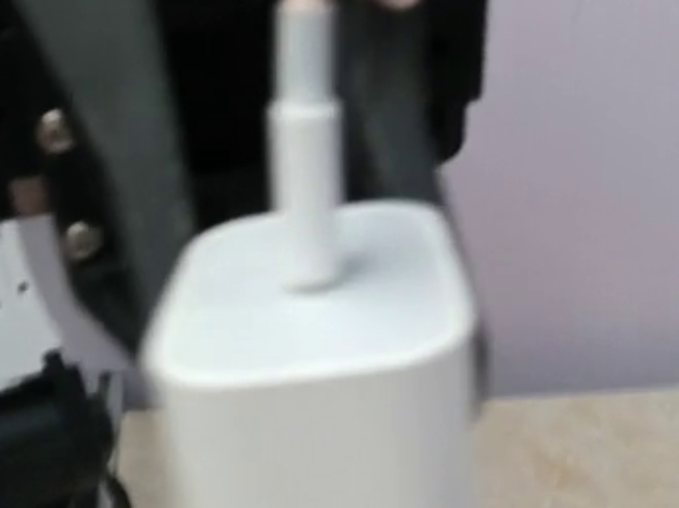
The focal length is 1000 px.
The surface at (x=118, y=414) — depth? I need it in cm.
~72.4 cm
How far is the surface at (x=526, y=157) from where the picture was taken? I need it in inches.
~28.6 in
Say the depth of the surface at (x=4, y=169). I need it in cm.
~17.5 cm
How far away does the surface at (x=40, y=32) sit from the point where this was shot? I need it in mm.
~131 mm
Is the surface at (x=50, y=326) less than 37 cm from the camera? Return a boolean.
False
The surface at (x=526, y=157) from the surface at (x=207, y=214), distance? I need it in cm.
~57.4 cm
